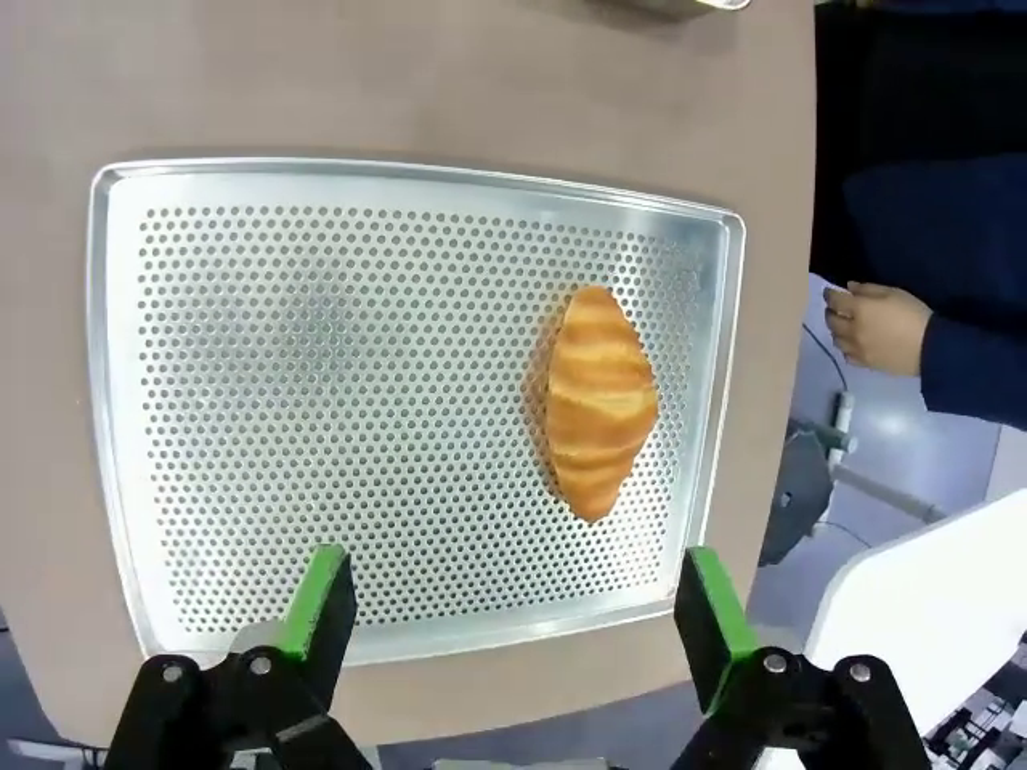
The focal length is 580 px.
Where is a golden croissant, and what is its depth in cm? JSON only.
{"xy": [600, 400], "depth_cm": 32.1}
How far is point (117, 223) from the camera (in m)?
0.251
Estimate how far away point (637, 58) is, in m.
0.328
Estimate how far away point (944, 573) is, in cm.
64.4
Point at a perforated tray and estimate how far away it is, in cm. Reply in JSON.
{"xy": [318, 332], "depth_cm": 30.4}
